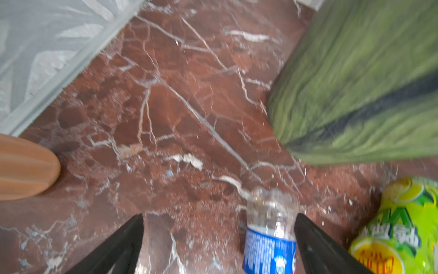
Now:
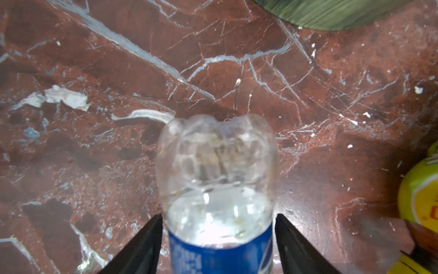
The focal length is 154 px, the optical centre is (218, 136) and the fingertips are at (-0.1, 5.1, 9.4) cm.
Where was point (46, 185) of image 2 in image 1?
[166, 204]
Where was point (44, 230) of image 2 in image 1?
[153, 232]
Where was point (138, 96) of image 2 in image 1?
[226, 170]
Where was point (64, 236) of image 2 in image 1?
[164, 240]
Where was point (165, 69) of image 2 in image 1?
[241, 161]
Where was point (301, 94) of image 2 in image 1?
[300, 190]
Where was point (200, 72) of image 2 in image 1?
[256, 167]
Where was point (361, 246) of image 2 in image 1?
out of view
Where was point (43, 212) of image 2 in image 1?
[157, 220]
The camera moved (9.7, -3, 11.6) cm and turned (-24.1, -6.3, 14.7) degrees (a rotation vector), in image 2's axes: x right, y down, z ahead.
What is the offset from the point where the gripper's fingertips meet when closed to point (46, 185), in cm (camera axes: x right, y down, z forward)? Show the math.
Same point in image 1: (166, 204)
Lens distortion: small
Without the rotation = (166, 204) rotated by (24.1, 6.3, -14.7) degrees = (197, 142)
Parallax in x = 197 - 46 = 151 px
Pixels from centre = 197 - 218 = -21 px
Depth = (focal length × move right - pixels from centre × move ahead) / parallax = (154 × 9.7 - (-21) × 11.6) / 151 = (1493.8 - (-243.6)) / 151 = 1737.4 / 151 = 11.5 cm
Right of the camera ≈ -12.9 cm
Down from the camera ≈ 3.5 cm
From the fingertips = (right, down, depth) - fingertips = (-12.9, 3.5, 11.5) - (-0.1, 5.1, 9.4) = (-12.8, -1.6, 2.1) cm
Between the fingers? no
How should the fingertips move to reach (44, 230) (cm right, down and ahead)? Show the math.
Same point in image 1: (153, 232)
Lens distortion: small
Without the rotation = (153, 232) rotated by (24.1, 6.3, -14.7) degrees = (194, 165)
Parallax in x = 194 - 44 = 150 px
Pixels from centre = 194 - 218 = -24 px
Depth = (focal length × move right - pixels from centre × move ahead) / parallax = (154 × 9.7 - (-24) × 11.6) / 150 = (1493.8 - (-278.4)) / 150 = 1772.2 / 150 = 11.8 cm
Right of the camera ≈ -13.4 cm
Down from the camera ≈ 6.8 cm
From the fingertips = (right, down, depth) - fingertips = (-13.4, 6.8, 11.8) - (-0.1, 5.1, 9.4) = (-13.3, 1.7, 2.4) cm
Between the fingers? no
